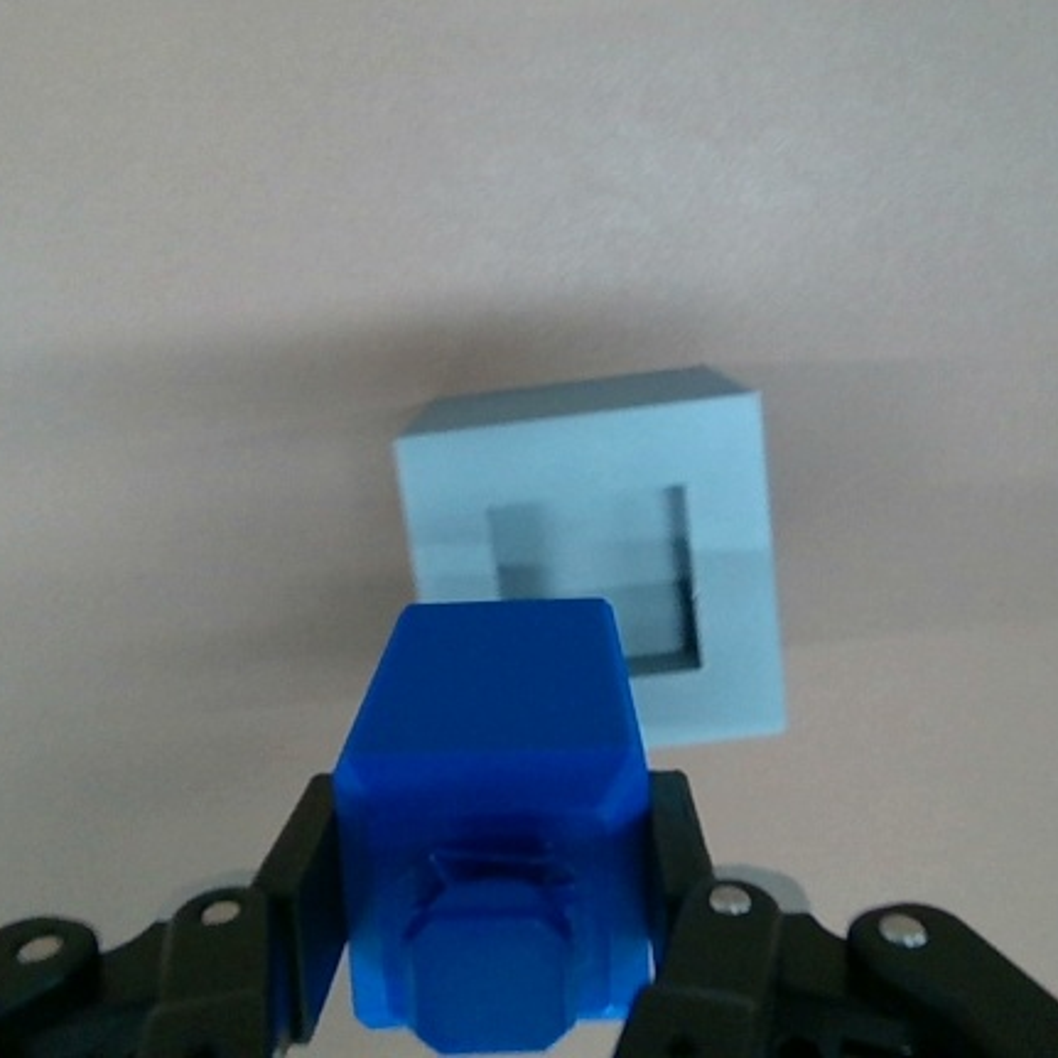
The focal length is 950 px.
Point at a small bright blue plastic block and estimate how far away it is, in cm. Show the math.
Position in the image: (492, 769)
Edges: (338, 831), (643, 822)
Apparent size = √((643 - 338)² + (831 - 822)²) = 305 px
Real size ≈ 4.4 cm
Distance from the camera = focal length · real size / apparent size = 950 · 4.4 / 305 = 13.7 cm
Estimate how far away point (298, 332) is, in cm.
30.4
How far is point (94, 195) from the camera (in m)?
0.29
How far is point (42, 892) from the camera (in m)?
0.34
